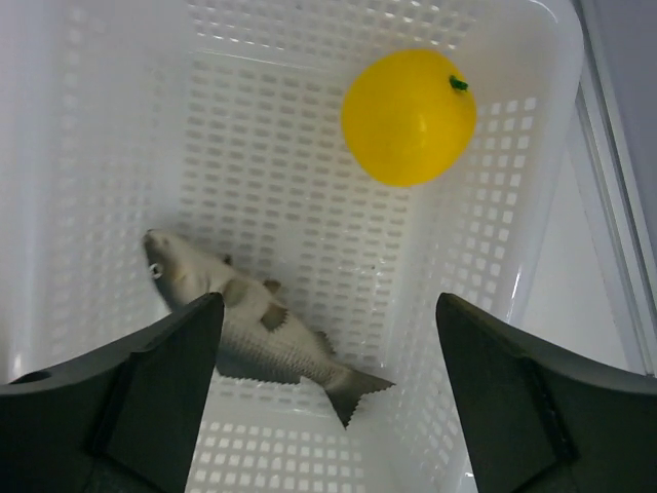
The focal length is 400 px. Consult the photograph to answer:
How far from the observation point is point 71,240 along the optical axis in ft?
0.708

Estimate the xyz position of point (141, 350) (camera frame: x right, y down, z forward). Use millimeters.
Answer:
(-44, 23, 91)

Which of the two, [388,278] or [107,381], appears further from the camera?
[388,278]

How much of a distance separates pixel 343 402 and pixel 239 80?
0.256 metres

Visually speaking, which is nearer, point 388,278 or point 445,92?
point 445,92

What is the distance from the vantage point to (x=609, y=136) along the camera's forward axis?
1.044 ft

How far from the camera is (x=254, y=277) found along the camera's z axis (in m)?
0.305

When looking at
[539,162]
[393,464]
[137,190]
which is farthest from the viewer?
[393,464]

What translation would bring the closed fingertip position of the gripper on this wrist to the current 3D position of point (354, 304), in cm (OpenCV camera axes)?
(1.9, 2.3, 17.1)

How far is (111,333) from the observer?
0.260m

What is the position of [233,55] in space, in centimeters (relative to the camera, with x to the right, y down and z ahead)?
(-6.8, -13.4, 27.5)

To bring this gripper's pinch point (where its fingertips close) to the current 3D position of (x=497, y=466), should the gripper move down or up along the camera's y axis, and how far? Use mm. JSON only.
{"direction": "down", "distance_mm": 34}

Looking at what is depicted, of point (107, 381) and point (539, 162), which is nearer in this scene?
point (107, 381)

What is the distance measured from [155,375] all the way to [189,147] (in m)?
0.222

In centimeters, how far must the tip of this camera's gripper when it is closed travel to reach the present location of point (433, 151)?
13.4

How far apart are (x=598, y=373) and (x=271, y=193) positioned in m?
0.250

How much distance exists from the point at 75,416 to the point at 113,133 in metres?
0.208

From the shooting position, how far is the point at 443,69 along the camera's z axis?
0.229 m

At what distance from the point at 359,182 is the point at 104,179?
16.9 cm

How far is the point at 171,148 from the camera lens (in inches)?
10.98

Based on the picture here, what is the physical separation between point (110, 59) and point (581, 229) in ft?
1.163

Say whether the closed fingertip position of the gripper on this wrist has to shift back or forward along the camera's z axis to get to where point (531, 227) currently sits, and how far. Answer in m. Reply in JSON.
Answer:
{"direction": "forward", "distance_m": 0.068}

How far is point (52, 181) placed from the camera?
0.197 metres

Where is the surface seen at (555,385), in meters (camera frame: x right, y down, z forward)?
(0.040, 0.024, 0.072)

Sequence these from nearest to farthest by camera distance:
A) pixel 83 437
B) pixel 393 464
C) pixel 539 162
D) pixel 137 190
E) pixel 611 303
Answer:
pixel 83 437
pixel 539 162
pixel 137 190
pixel 393 464
pixel 611 303

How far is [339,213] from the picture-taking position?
1.003ft

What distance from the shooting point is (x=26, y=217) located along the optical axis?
0.634 ft
